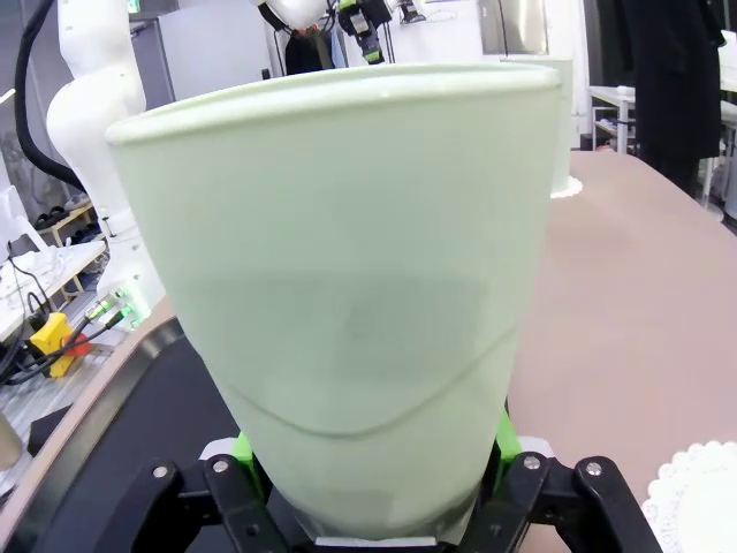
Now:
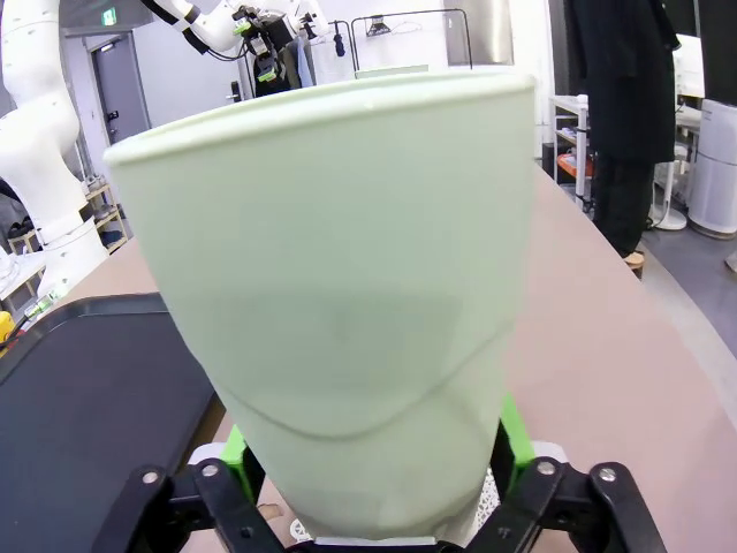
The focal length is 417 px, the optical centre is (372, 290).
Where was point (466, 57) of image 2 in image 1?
[501, 45]
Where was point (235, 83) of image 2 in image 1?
[266, 70]
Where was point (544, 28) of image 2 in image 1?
[577, 17]
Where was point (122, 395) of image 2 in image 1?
hidden
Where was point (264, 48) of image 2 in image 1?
[363, 26]
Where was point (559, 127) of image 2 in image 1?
[597, 118]
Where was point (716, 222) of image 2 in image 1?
out of view
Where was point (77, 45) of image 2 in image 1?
hidden
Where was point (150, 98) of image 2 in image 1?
[178, 86]
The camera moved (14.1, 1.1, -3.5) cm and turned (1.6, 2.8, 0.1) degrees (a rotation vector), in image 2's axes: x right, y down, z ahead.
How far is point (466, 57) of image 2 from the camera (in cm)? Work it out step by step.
Match in image 1: (501, 45)
Lens distortion: too large to triangulate
Depth by eye ~ 327.9 cm
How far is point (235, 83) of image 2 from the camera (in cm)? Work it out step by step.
Match in image 1: (266, 70)
Lens distortion: too large to triangulate
Depth by eye ~ 349.1 cm
